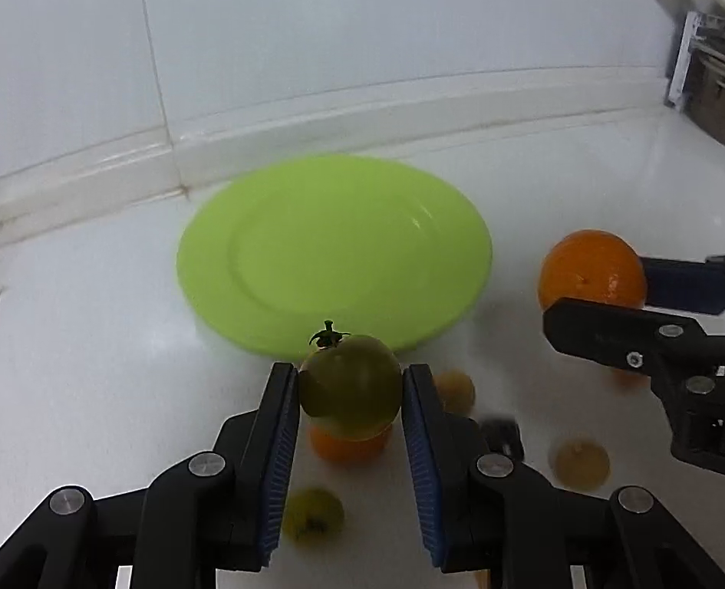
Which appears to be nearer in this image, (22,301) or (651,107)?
(22,301)

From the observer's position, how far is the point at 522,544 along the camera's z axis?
0.06m

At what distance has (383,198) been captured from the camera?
1.231 feet

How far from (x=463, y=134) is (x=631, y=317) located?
0.41 m

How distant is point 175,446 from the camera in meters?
0.23

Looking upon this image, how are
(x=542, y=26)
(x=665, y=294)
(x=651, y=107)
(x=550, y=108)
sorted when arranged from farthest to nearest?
(x=651, y=107) → (x=550, y=108) → (x=542, y=26) → (x=665, y=294)

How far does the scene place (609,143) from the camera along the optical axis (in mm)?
486

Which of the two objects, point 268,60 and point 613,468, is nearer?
point 613,468

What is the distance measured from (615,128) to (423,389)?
1.854 feet

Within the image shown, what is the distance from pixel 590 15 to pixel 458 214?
37.1 cm

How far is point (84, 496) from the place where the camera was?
65mm

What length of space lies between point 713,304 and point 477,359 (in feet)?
0.51

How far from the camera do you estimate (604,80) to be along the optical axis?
0.53 metres

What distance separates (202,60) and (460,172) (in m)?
0.25

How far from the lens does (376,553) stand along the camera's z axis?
0.19 m

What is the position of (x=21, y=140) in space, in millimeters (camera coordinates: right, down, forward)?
(-298, -129, 317)

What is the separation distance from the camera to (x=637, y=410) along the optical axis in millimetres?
240

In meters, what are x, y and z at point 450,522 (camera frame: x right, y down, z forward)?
(0.014, 0.037, 0.070)

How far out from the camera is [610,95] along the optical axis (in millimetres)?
543

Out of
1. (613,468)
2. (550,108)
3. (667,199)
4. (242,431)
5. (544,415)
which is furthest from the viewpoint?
(550,108)

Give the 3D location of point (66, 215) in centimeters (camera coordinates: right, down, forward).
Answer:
(-27.3, -6.8, 36.9)

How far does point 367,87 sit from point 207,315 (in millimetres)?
282
